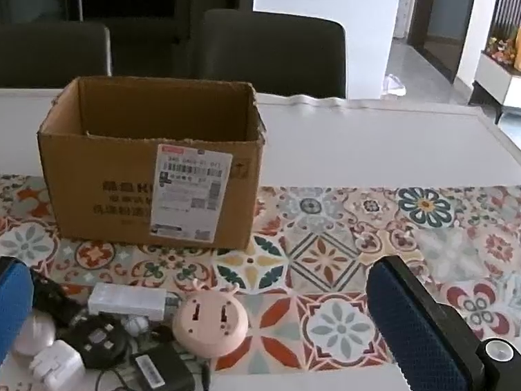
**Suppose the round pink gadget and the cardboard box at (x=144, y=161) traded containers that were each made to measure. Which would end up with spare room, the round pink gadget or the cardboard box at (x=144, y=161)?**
the round pink gadget

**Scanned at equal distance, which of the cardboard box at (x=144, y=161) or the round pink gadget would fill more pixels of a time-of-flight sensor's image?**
the cardboard box

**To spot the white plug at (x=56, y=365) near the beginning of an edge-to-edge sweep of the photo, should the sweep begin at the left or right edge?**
left

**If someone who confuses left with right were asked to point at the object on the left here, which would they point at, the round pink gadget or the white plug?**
the round pink gadget

